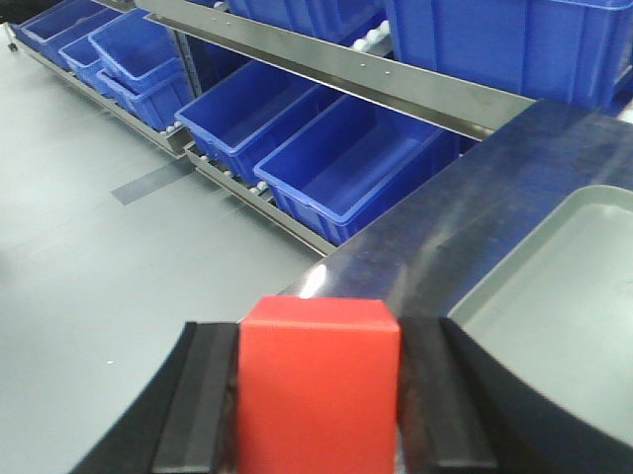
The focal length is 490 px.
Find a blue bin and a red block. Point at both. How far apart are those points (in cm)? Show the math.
Blue bin: pixel (557, 49), depth ≈ 55.3 cm
Red block: pixel (317, 375), depth ≈ 9.9 cm
Gap in the image plane ≈ 35.1 cm
Depth gap = 55.3 − 9.9 = 45.4 cm
Total distance = √(gap in the image plane² + depth gap²) = √(35.1² + 45.4²) = 57.4 cm
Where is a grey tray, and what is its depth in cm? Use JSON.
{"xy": [550, 313], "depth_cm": 35.7}
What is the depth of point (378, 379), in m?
0.100
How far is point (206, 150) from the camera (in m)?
1.573
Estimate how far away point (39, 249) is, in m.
1.686
